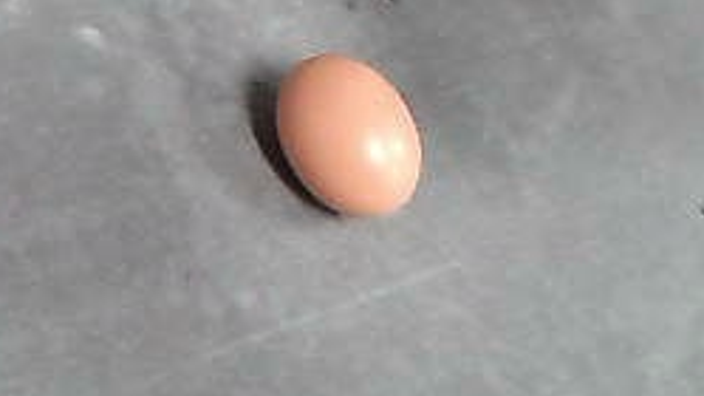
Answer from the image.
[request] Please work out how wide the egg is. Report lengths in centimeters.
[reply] 4.9 centimetres.
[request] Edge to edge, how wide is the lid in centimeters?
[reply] Not in this picture.
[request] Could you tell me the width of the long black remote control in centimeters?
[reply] Not in the image.
